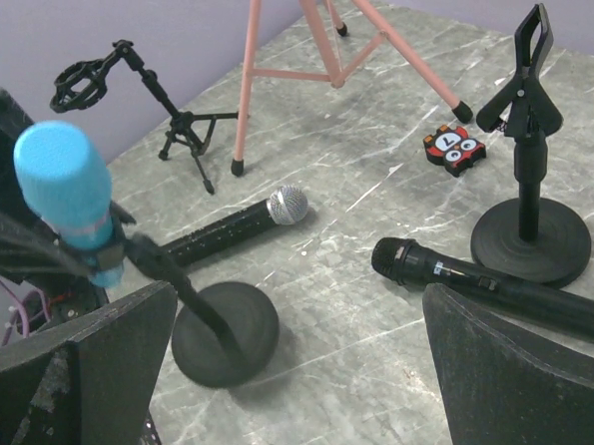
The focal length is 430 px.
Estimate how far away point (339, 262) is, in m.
0.515
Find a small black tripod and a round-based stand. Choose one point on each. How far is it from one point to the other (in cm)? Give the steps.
Small black tripod: at (89, 72), depth ≈ 58.3 cm
Round-based stand: at (239, 301), depth ≈ 46.2 cm
Offset across the image ≈ 36.9 cm
Depth offset = 58.3 − 46.2 = 12.1 cm
Total distance = √(offset across the image² + depth offset²) = √(36.9² + 12.1²) = 38.8 cm
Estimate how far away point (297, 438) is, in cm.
41.5
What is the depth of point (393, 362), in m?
0.423
